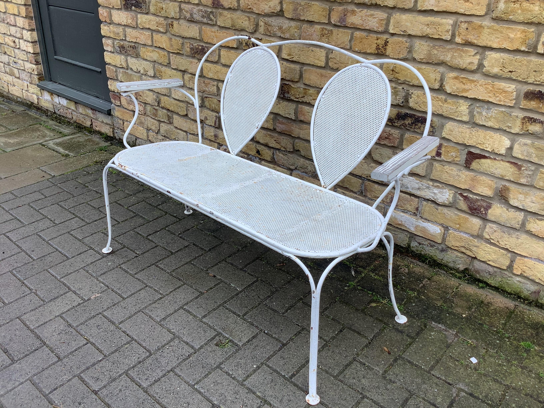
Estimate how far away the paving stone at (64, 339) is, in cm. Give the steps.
Opposite edges: (35, 330), (86, 343)
Real size: about 23.2 cm
Apparent size = sqrt((86 - 35)^2 + (343 - 330)^2) = 53 px
Focal length: about 460 px
Distance = focal length * real size / apparent size = 460 * 23.2 / 53 = 201.4 cm
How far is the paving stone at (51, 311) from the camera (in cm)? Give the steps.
Opposite edges: (26, 323), (77, 296)
Real size: about 27.6 cm
Apparent size = sqrt((77 - 26)^2 + (323 - 296)^2) = 58 px
Distance = focal length * real size / apparent size = 460 * 27.6 / 58 = 218.9 cm
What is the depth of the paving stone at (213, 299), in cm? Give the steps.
Opposite edges: (191, 312), (230, 287)
Real size: about 23.1 cm
Apparent size = sqrt((230 - 191)^2 + (312 - 287)^2) = 46 px
Distance = focal length * real size / apparent size = 460 * 23.1 / 46 = 231.0 cm
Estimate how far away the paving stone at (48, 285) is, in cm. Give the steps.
Opposite edges: (24, 281), (67, 290)
Real size: about 22.5 cm
Apparent size = sqrt((67 - 24)^2 + (290 - 281)^2) = 44 px
Distance = focal length * real size / apparent size = 460 * 22.5 / 44 = 235.2 cm
